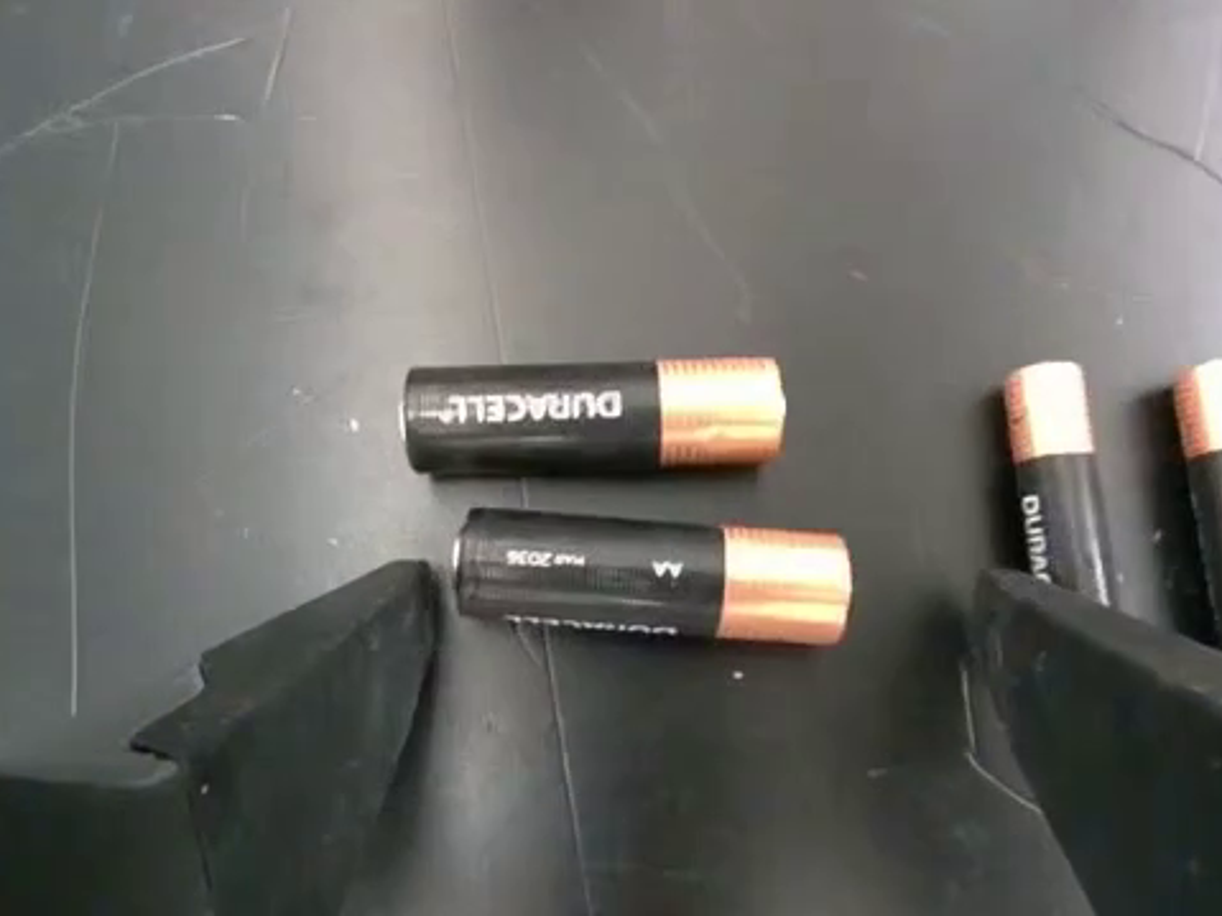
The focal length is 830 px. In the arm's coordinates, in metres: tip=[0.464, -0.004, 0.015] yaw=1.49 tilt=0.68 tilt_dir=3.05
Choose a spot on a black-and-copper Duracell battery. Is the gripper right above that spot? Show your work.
Black-and-copper Duracell battery: at (552, 570)
Where the gripper would land: (706, 611)
Error right in the picture: about -0.020 m
Error up in the picture: about 0.005 m
Picture right, in the arm's axes = (cos(yaw), sin(yaw)) = (cos(1.49), sin(1.49)) = (0.081, 0.997)
Picture up, in the arm's axes = (-sin(yaw), cos(yaw)) = (-0.997, 0.081)
Move = error right * picture right + error up * picture up = -0.020 * (0.081, 0.997) + 0.005 * (-0.997, 0.081) = (-0.007, -0.020) m
New position = tip + move = (0.464, -0.004) + (-0.007, -0.020) = (0.457, -0.024) m
Distance to move = sqrt((-0.007)^2 + (-0.020)^2) = 0.021 m
Lined up (within 0.02 m)? 0.021 >= 0.02, so no
